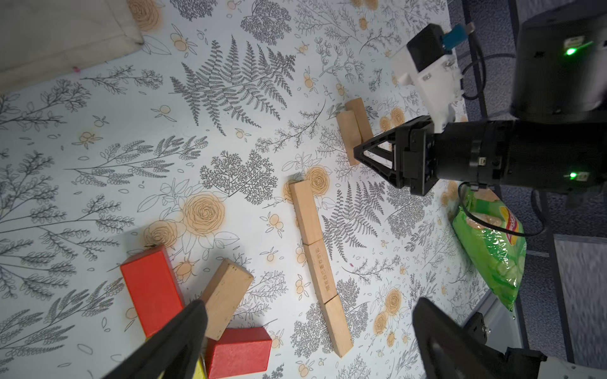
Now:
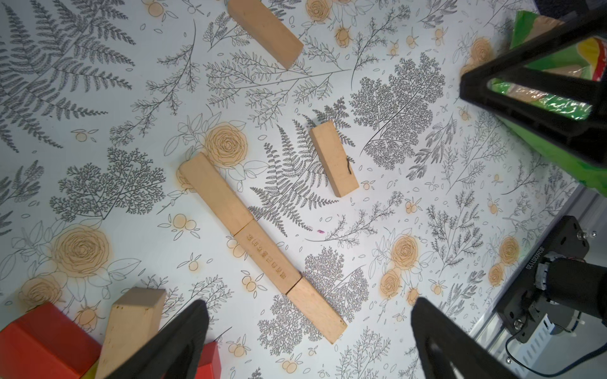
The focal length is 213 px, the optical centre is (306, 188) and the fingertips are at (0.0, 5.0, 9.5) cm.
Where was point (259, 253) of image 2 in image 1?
[319, 265]
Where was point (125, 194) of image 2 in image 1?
[249, 185]
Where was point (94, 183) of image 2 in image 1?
[234, 168]
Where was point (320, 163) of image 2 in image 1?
[363, 217]
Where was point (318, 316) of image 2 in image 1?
[338, 330]
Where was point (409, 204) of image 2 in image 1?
[402, 267]
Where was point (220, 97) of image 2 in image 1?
[324, 149]
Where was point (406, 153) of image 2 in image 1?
[407, 232]
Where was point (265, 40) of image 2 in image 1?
[358, 128]
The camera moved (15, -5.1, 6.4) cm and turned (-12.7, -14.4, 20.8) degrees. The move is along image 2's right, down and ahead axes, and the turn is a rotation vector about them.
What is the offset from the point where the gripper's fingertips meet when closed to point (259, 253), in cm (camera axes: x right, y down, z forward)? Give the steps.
In image 1: (319, 265)
Lens distortion: small
With the camera's turn undone = (319, 265) rotated by (12.7, 14.4, -20.8) degrees = (391, 199)
Disparity in x = 391 - 259 = 132 px
Pixels from centre = 391 - 306 = 85 px
Depth = (focal length * move right - pixels from centre * move ahead) / disparity = (213 * 15 - 85 * 6.4) / 132 = (3195 - 544) / 132 = 2651 / 132 = 20.1 cm
Right of the camera ≈ -4.5 cm
Down from the camera ≈ 5.8 cm
From the fingertips = (right, down, depth) - fingertips = (-4.5, 5.8, 20.1) - (0.0, 5.0, 9.5) = (-4.5, 0.8, 10.6) cm
Between the fingers? no
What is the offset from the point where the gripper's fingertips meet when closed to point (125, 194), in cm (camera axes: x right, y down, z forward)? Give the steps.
In image 1: (249, 185)
Lens distortion: small
With the camera's turn undone = (249, 185) rotated by (12.7, 14.4, -20.8) degrees = (296, 149)
Disparity in x = 296 - 125 = 171 px
Pixels from centre = 296 - 306 = -10 px
Depth = (focal length * move right - pixels from centre * move ahead) / disparity = (213 * 15 - (-10) * 6.4) / 171 = (3195 - (-64)) / 171 = 3259 / 171 = 19.1 cm
Right of the camera = (x - centre x) * depth / focal length = (125 - 306) * 19.1 / 213 = -16.2 cm
Down from the camera = (y - centre y) * depth / focal length = (194 - 188) * 19.1 / 213 = 0.5 cm
From the fingertips = (right, down, depth) - fingertips = (-16.2, 0.5, 19.1) - (0.0, 5.0, 9.5) = (-16.2, -4.5, 9.6) cm
Between the fingers? no
